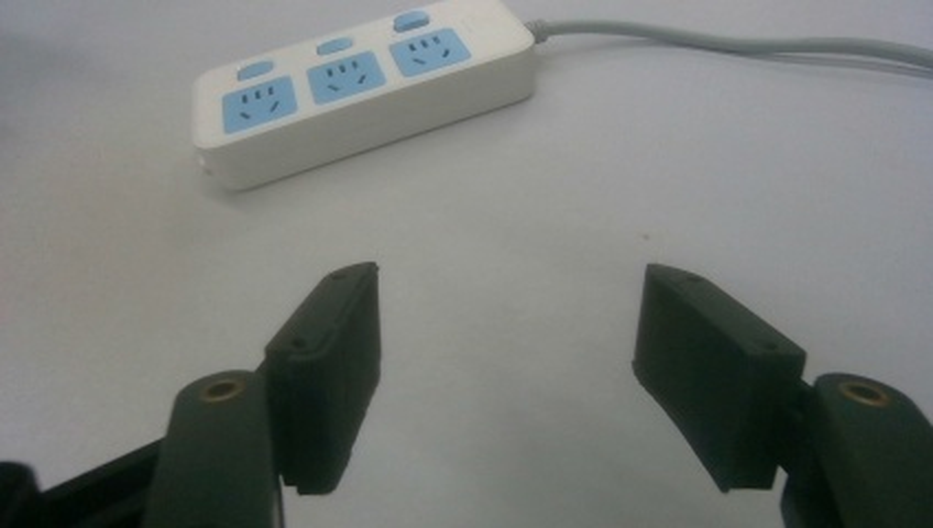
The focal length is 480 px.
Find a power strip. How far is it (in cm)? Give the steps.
Pixel: (344, 93)
Edge pixels: (195, 139), (531, 34)
Apparent size = sqrt((531 - 195)**2 + (139 - 34)**2) = 352 px
Real size ~ 16.4 cm
Depth = focal length * real size / apparent size = 480 * 16.4 / 352 = 22.4 cm
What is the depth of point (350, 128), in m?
0.224
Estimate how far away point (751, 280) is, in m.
0.170
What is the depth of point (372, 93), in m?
0.216
